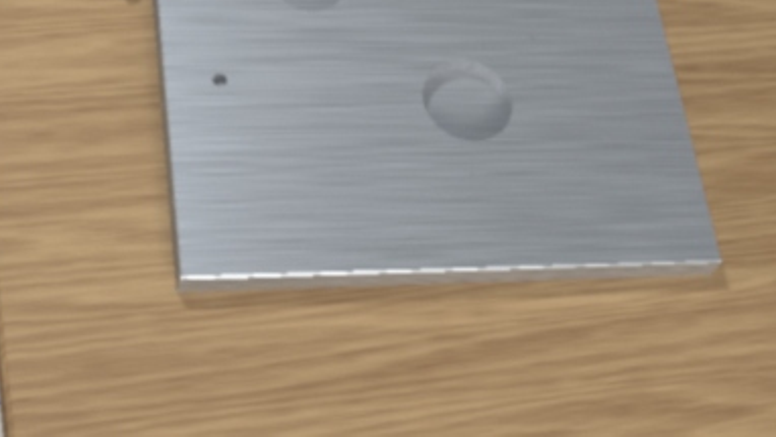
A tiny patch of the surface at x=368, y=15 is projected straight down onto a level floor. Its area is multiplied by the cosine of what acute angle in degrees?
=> 0
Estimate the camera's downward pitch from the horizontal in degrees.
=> 60
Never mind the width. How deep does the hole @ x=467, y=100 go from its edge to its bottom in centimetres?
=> 0.8
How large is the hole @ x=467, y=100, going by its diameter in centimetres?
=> 3.7
